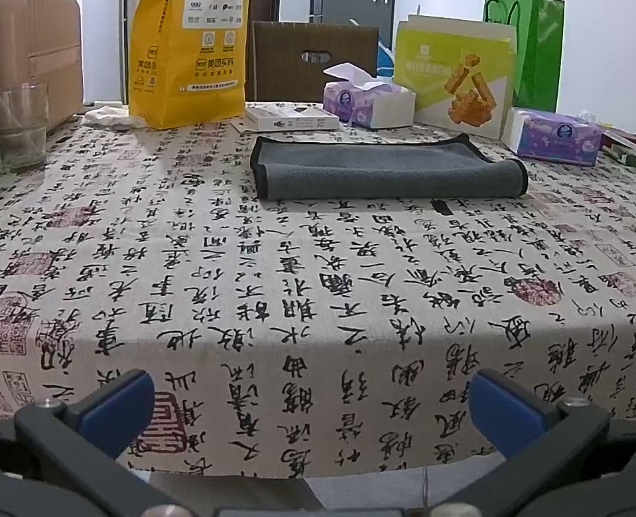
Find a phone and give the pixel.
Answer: Phone not visible
How far back from the lens is the calligraphy-print cloth @ [316, 288], in centimeters?
Answer: 32.9
At which pixel can you see the yellow bag, and how far away, in centimeters?
Answer: [193, 32], 67.8 centimeters
